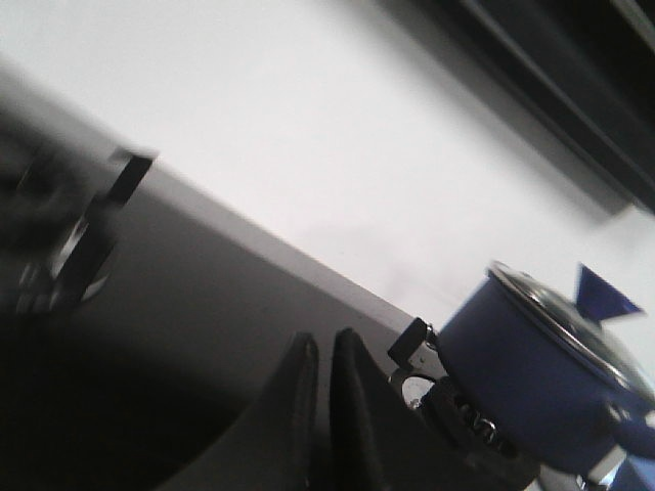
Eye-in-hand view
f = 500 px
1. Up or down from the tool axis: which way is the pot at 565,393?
down
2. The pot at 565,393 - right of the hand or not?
Yes
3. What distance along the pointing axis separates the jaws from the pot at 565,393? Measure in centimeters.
18.8
